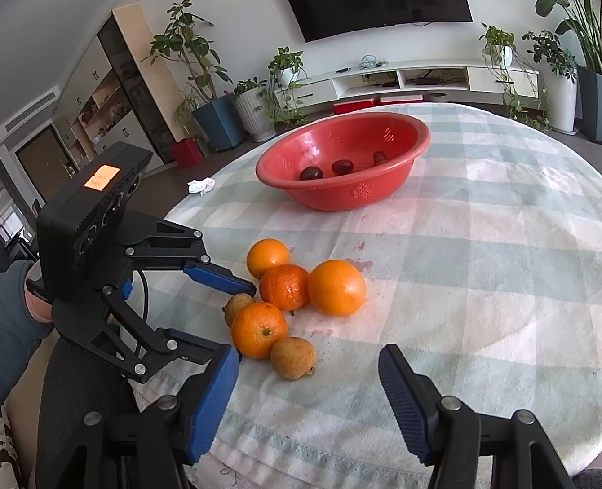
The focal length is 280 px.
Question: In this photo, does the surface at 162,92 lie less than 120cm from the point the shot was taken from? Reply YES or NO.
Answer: NO

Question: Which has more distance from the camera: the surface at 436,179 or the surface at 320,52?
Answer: surface at 320,52

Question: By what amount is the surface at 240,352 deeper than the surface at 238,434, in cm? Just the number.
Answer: 4.9

